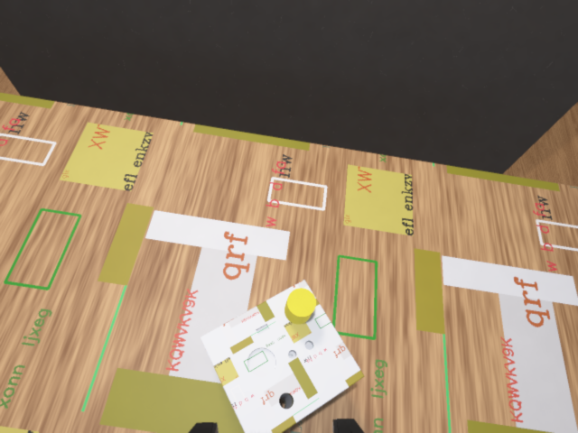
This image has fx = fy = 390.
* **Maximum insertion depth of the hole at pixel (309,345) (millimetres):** 6
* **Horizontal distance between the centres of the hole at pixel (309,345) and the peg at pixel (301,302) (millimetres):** 28
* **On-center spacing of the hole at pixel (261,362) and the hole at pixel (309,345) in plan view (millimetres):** 39
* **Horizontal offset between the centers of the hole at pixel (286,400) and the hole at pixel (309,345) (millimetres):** 43
